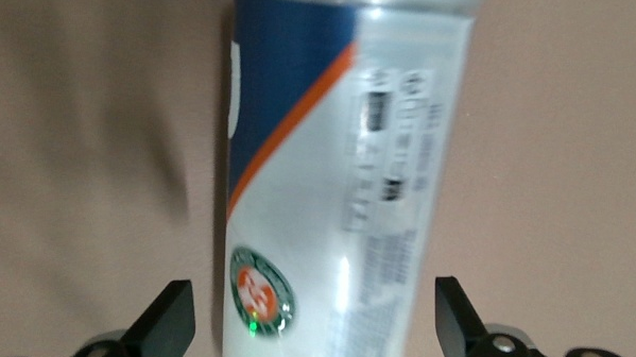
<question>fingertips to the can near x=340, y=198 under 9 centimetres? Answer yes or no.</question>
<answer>yes</answer>
